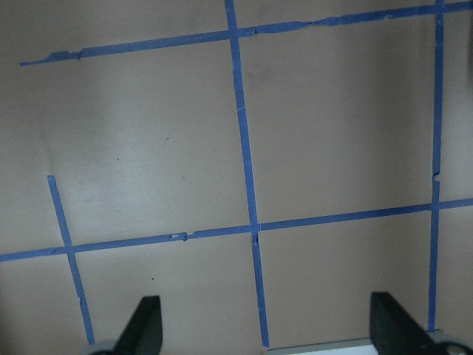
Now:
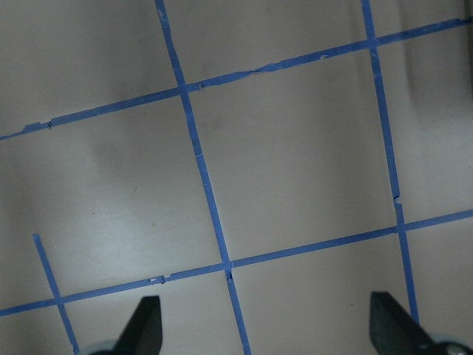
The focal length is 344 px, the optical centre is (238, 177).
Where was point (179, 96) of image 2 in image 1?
[228, 40]
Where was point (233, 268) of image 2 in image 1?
[260, 231]
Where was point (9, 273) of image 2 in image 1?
[16, 215]
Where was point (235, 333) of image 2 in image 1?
[253, 297]
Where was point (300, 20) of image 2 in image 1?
out of view
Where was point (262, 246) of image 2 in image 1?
[294, 212]
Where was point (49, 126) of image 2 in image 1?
[79, 57]
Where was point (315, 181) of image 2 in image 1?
[358, 149]
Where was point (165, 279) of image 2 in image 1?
[188, 236]
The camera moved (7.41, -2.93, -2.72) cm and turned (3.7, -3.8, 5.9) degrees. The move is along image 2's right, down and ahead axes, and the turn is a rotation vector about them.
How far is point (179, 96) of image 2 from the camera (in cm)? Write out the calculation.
In image 1: (228, 40)
Lens distortion: small
Corrected for the turn = (228, 40) rotated by (-3.7, 3.8, -5.9) degrees = (238, 66)
Disparity in x = 238 - 179 = 59 px
Pixels from centre = 238 - 238 = 0 px
Depth = (focal length · move right - pixels from centre · move ahead) / disparity = (344 · 7.41 - 0 · (-2.72)) / 59 = (2549.04 - 0) / 59 = 2549.04 / 59 = 43.2 cm
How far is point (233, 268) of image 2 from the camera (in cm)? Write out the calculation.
In image 1: (260, 231)
Lens distortion: small
Corrected for the turn = (260, 231) rotated by (-3.7, 3.8, -5.9) degrees = (290, 251)
Disparity in x = 290 - 233 = 57 px
Pixels from centre = 290 - 238 = 52 px
Depth = (focal length · move right - pixels from centre · move ahead) / disparity = (344 · 7.41 - 52 · (-2.72)) / 57 = (2549.04 - (-141.44)) / 57 = 2690.48 / 57 = 47.2 cm
